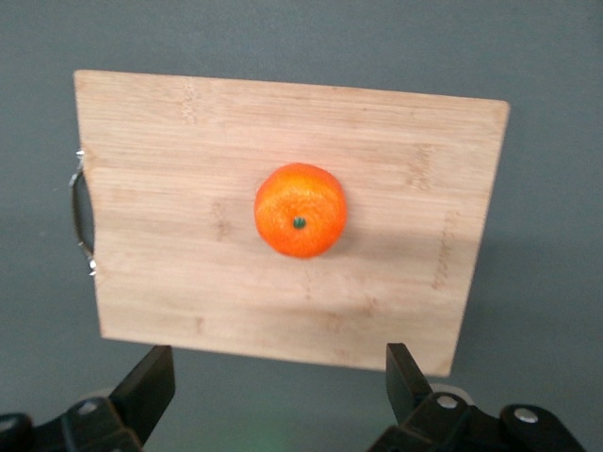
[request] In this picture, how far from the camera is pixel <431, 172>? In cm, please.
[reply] 28 cm.
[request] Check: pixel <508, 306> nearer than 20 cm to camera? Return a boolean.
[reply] False
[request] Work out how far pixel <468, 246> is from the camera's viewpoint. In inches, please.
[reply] 12 in.
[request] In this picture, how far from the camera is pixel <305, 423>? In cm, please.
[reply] 37 cm.
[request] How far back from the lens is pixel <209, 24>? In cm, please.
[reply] 27 cm.
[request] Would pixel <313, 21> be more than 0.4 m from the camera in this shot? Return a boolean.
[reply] False
